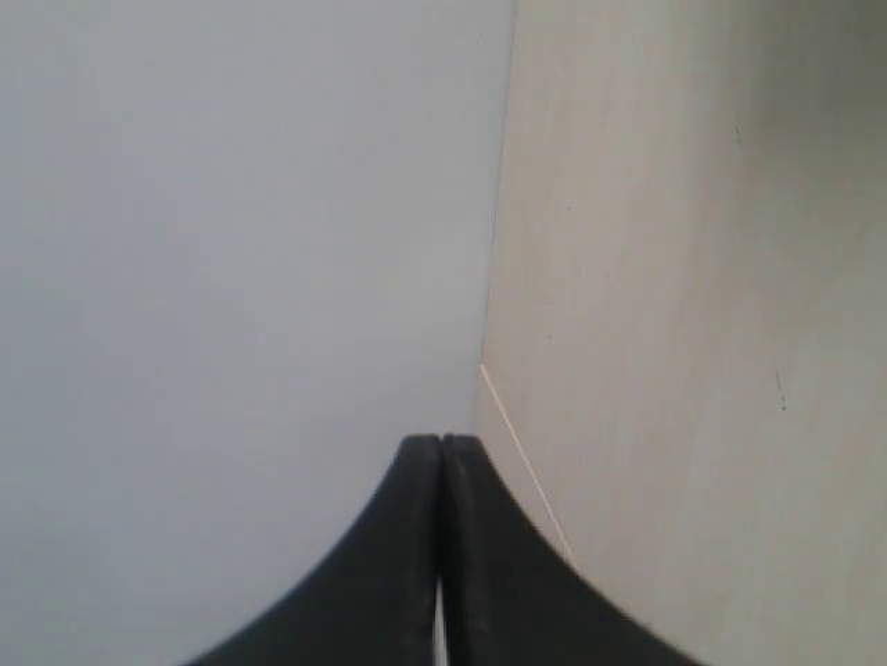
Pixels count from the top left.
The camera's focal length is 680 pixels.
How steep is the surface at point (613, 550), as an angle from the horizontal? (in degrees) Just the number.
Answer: 0
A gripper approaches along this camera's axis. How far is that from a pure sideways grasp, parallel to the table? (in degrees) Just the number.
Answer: 12
